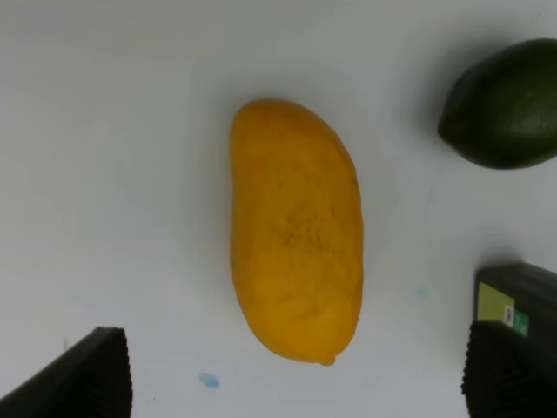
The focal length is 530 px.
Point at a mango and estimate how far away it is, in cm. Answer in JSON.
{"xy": [296, 231], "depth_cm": 22.3}
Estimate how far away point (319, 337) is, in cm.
23.1
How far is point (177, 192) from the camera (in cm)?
26.2
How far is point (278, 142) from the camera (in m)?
0.23
